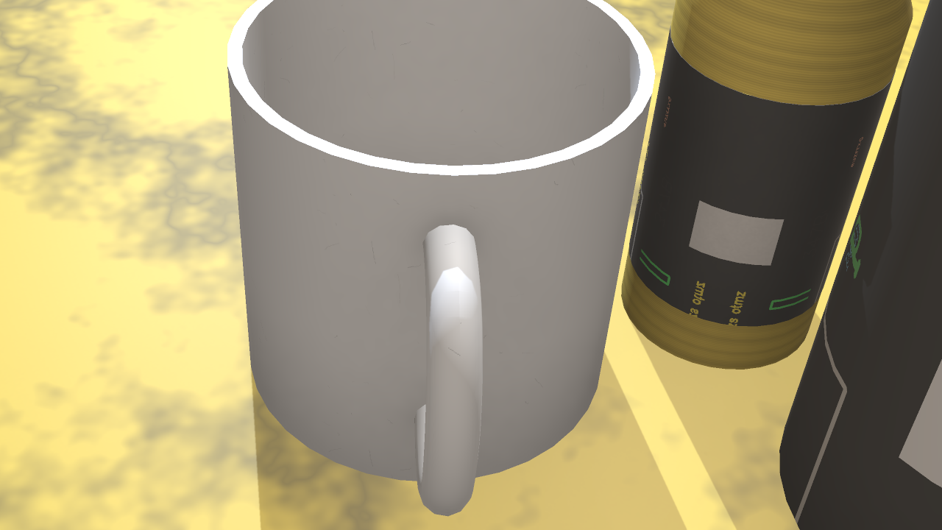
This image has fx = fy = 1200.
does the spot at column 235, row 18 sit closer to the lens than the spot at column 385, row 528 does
no

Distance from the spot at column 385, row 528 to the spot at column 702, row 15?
About 129 millimetres, straight-line.

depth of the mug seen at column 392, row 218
I'd say 223 millimetres.

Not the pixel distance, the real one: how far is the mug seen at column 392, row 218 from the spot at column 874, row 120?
Around 115 millimetres.

